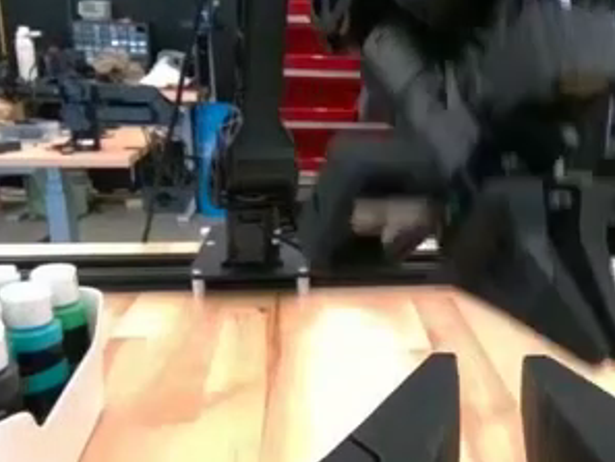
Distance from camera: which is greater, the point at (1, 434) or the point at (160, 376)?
Of the point at (1, 434) and the point at (160, 376), the camera is farther from the point at (160, 376).
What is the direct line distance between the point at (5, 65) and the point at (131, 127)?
The distance from the point at (5, 65) to the point at (131, 127) is 2220 mm.
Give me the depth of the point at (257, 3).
The camera is separated from the point at (257, 3) by 611 mm.
